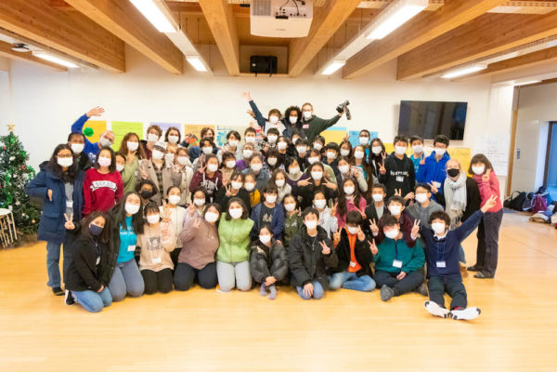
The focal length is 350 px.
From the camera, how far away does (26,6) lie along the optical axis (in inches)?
158

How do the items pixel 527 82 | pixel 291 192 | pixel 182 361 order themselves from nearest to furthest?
pixel 182 361, pixel 291 192, pixel 527 82

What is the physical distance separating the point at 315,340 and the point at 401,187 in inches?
104

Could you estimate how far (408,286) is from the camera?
3.99 m

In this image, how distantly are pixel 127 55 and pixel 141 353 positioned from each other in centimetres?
654

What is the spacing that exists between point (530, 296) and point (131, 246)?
461 centimetres

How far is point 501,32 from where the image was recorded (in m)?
4.62

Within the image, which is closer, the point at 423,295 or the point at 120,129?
the point at 423,295

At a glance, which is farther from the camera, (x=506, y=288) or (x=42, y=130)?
(x=42, y=130)

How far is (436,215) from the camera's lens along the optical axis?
3.87 m

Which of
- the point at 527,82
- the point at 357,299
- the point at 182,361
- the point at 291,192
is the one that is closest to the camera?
the point at 182,361

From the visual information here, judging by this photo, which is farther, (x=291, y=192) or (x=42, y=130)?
(x=42, y=130)

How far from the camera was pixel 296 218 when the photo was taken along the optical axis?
4.29 metres

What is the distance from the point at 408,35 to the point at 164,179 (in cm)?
374

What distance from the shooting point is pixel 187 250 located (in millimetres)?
4164

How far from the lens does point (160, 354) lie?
285 centimetres

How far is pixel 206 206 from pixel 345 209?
1713 mm

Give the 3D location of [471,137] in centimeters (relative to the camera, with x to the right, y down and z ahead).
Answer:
(446, -113, 816)

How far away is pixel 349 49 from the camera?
514cm

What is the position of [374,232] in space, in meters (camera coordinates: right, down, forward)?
(1.13, 0.54, 4.16)

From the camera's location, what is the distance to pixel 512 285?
4434mm

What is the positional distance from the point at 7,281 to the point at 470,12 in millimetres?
5841

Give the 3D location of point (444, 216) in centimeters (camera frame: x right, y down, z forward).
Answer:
(181, 33, 385)
